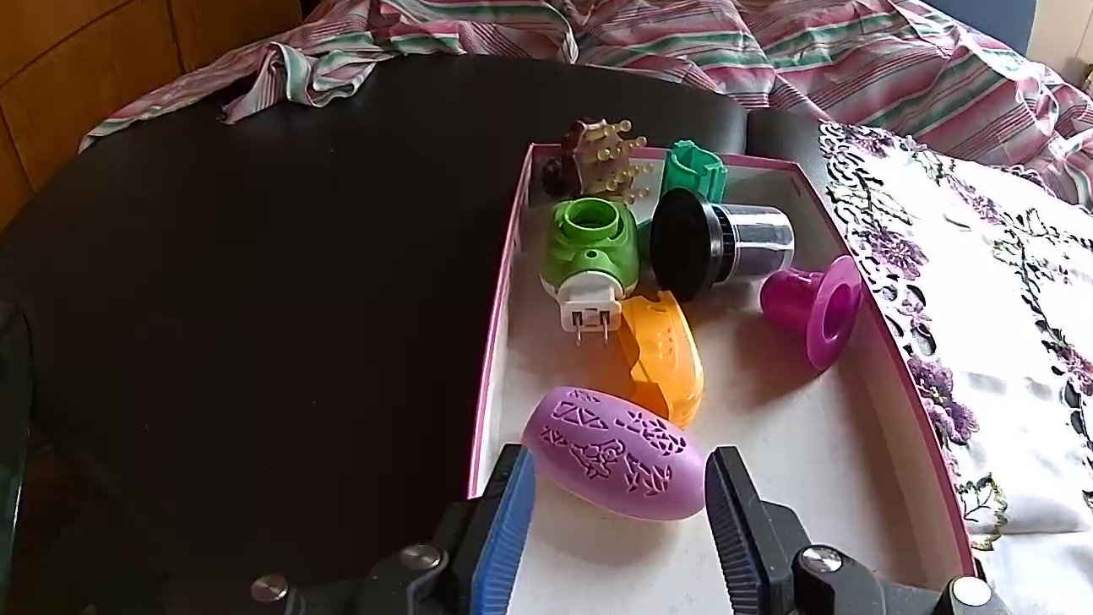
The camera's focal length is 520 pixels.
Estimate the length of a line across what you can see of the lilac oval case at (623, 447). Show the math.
True size ≈ 4.1 cm
Endpoints: (595, 503), (643, 408)
Apparent size = √((643 - 595)² + (503 - 408)²) = 106 px
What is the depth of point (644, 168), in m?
0.309
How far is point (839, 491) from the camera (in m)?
0.206
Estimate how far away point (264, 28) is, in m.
0.795
